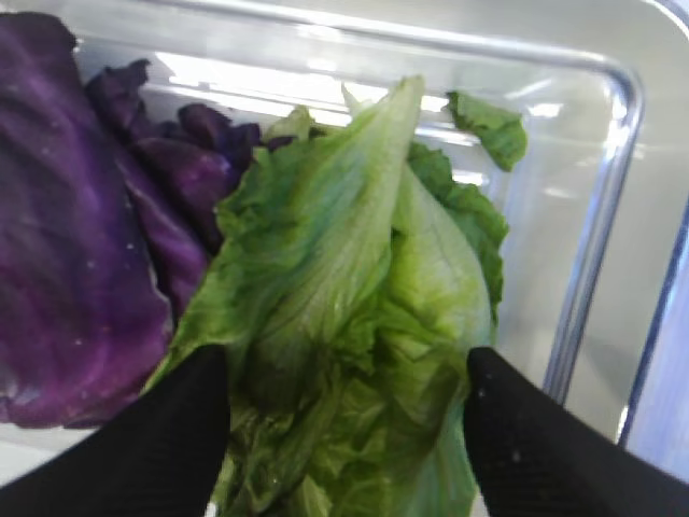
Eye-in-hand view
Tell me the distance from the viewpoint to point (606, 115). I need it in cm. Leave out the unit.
13.7
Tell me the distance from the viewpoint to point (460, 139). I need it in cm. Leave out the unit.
14.3
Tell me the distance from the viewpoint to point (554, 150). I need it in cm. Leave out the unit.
14.3
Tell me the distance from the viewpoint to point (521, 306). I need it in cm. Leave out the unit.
15.3
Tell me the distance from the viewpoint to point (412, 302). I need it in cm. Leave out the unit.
12.3
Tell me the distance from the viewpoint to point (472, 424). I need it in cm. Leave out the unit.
11.3
